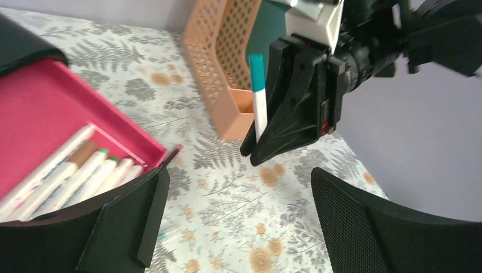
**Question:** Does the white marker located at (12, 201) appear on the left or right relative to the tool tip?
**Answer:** left

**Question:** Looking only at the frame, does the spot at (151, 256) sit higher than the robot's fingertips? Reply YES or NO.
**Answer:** NO

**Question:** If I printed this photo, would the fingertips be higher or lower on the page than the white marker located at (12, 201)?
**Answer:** higher

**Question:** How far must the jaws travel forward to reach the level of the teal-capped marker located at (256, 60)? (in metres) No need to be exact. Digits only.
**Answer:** 0.10

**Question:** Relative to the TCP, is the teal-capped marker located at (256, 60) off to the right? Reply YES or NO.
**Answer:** YES

